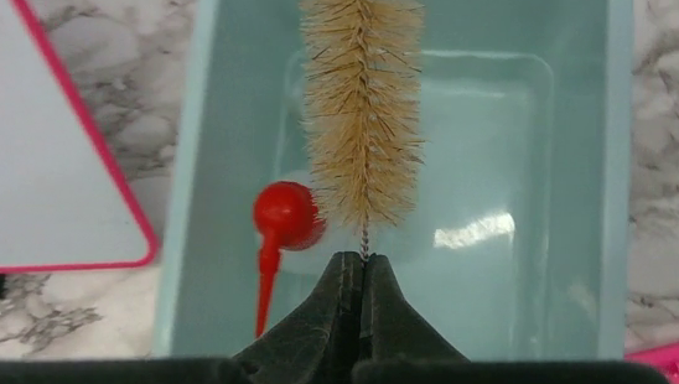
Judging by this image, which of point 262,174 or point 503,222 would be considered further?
point 503,222

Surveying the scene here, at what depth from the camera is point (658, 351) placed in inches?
13.16

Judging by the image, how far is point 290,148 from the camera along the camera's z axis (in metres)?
0.377

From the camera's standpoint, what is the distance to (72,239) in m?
0.383

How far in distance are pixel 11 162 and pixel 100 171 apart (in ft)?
0.184

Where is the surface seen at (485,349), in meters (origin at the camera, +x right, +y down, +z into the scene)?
(0.100, 0.109, 0.361)

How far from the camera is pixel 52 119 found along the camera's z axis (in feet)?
1.045

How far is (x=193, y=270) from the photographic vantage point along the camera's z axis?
0.900 ft

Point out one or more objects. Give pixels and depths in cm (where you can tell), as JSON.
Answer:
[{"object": "tan bristle brush", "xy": [358, 58]}, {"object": "teal bin", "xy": [615, 145], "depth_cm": 23.1}, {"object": "red nozzle", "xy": [281, 217], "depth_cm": 25.2}]

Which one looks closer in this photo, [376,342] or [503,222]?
[376,342]

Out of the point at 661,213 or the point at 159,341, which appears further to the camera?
the point at 661,213

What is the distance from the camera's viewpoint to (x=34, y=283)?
1.454 feet

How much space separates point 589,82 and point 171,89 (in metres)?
0.316

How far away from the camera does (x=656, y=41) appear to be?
370 mm

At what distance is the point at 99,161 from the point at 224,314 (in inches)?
4.77

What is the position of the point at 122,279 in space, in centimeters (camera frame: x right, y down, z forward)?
(-16.7, 6.7, 42.8)

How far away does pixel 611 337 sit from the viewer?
220mm

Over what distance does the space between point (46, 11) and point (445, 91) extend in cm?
34.6
